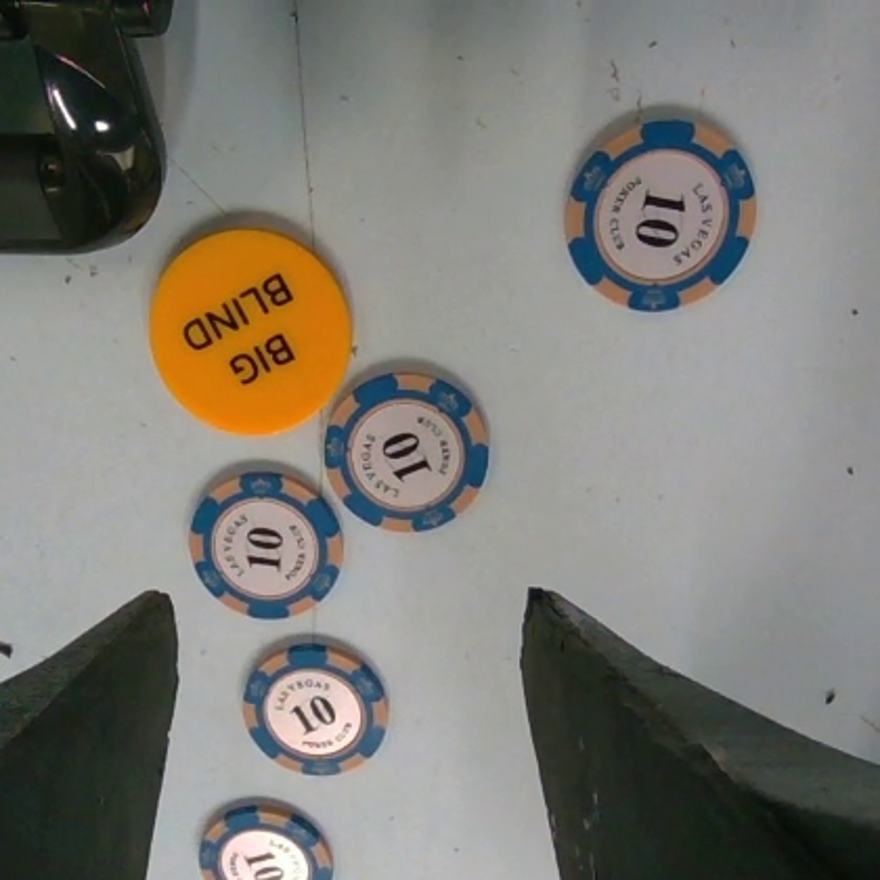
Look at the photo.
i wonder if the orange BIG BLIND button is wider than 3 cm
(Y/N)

Y

